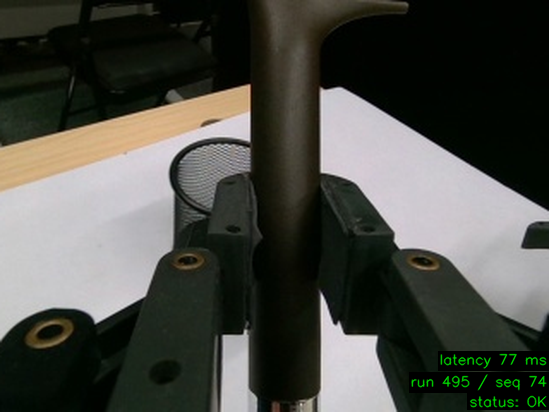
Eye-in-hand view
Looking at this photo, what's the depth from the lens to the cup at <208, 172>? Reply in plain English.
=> From the viewpoint of this photo, the cup at <208, 172> is 31.4cm away.
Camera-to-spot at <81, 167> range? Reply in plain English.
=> The distance from the camera to the spot at <81, 167> is 39.2cm.
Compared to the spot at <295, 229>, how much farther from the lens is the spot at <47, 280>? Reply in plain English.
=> The depth gap between the spot at <295, 229> and the farther spot at <47, 280> is 20.6cm.
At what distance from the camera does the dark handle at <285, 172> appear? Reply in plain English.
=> The depth of the dark handle at <285, 172> is 8.7cm.
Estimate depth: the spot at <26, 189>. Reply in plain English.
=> The camera is separated from the spot at <26, 189> by 35.6cm.
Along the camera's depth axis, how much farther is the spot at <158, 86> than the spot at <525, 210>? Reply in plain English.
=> In this image, the spot at <158, 86> is behind the spot at <525, 210> by roughly 57.4cm.
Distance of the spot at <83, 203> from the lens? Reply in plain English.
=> In camera coordinates, the spot at <83, 203> has a depth of 35.8cm.
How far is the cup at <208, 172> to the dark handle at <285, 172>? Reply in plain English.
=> From the cup at <208, 172> to the dark handle at <285, 172> it is 23.5cm.
